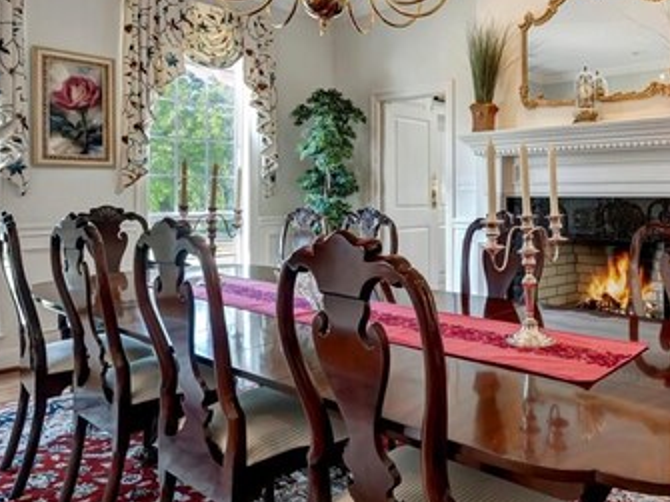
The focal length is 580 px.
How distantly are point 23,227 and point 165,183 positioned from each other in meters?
1.03

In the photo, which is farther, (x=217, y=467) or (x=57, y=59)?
(x=57, y=59)

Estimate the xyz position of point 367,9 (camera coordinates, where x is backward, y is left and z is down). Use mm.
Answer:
(-5373, -313, -2291)

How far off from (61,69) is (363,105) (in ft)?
8.00

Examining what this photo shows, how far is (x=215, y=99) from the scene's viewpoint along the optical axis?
17.1 feet

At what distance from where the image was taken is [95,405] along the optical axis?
2.35 meters

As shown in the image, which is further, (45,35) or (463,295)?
(45,35)

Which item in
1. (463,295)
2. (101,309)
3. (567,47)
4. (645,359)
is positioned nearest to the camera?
(645,359)

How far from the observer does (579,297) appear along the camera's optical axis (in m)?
4.01

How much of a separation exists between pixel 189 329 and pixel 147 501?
1.18 metres

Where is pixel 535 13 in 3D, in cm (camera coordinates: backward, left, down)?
(-384, -142, -170)

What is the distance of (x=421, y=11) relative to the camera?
489cm

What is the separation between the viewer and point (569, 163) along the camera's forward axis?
12.1 ft

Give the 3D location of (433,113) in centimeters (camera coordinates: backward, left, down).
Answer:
(-560, -98, -137)

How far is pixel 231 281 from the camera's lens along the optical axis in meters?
3.10

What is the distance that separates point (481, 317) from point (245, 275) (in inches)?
65.4

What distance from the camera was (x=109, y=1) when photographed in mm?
4479

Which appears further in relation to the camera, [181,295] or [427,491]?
[181,295]

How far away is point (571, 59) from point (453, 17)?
4.62 ft

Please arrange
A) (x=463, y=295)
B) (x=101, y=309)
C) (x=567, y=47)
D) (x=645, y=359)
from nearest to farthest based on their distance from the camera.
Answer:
(x=645, y=359) < (x=101, y=309) < (x=463, y=295) < (x=567, y=47)

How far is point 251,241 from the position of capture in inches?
213

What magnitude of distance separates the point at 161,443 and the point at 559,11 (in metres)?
3.47

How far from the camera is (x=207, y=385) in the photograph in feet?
5.84
